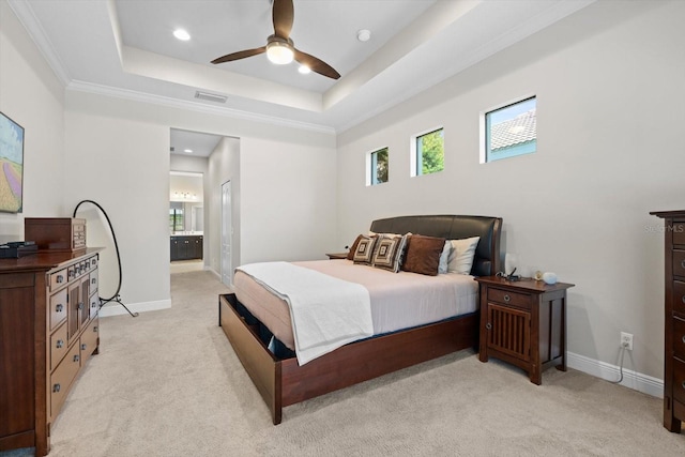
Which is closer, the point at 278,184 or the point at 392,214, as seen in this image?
the point at 392,214

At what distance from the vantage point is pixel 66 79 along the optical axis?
12.3ft

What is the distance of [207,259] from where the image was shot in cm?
838

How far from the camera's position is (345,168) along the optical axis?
5.80 m

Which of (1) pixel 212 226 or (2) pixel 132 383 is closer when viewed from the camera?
(2) pixel 132 383

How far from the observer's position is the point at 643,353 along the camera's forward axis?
7.02ft

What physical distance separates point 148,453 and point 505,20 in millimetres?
4123

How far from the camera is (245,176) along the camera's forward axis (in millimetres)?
5172

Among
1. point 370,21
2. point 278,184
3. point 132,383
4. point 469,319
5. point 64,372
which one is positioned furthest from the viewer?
point 278,184

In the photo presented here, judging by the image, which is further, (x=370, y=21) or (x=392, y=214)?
(x=392, y=214)

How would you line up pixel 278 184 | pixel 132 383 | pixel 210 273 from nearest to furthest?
pixel 132 383 → pixel 278 184 → pixel 210 273

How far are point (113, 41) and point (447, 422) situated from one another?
446 centimetres

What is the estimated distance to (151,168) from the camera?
14.4 ft

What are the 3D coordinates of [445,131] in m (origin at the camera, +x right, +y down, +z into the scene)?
(1.27, -1.19, 3.70)

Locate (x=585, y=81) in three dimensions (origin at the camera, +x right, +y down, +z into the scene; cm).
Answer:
(197, -119, 244)

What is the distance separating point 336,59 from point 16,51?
3.15m

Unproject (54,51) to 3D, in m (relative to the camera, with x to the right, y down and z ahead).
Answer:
(-3.07, -1.88, 3.21)

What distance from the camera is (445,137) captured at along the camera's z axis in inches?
145

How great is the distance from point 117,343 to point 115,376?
0.86m

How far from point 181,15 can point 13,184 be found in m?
2.23

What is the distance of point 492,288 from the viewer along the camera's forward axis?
2.57 m

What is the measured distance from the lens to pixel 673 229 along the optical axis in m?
1.66

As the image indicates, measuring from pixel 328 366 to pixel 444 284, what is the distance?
1.24 metres
